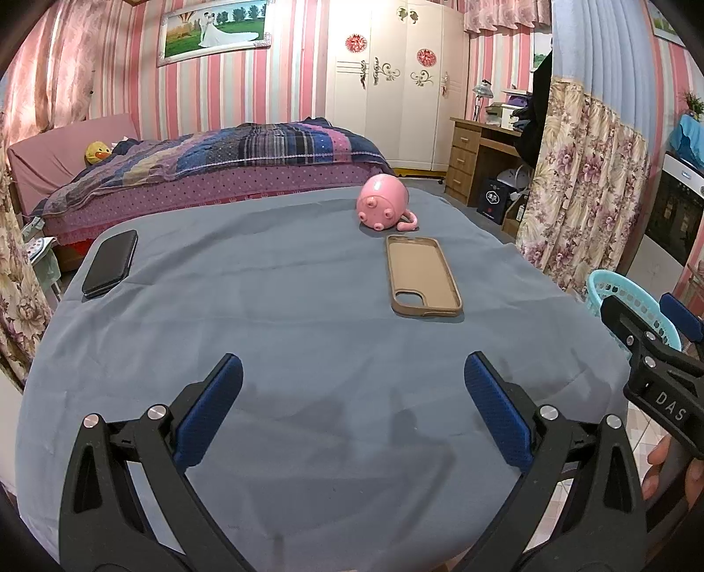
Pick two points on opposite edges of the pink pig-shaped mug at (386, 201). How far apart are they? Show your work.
True span ≈ 8.1 cm
Endpoints: (356, 201), (408, 202)
Span in the image = √((408 - 356)² + (202 - 201)²) = 52 px
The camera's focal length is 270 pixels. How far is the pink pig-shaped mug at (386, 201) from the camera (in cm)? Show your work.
Depth = focal length × true span / span in the image = 270 × 8.1 / 52 = 42.1 cm
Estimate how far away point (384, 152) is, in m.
2.555
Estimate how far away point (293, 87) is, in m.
2.419
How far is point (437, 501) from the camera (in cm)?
11.9
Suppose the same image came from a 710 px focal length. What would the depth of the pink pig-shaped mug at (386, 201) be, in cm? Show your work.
Depth = focal length × true span / span in the image = 710 × 8.1 / 52 = 110.6 cm
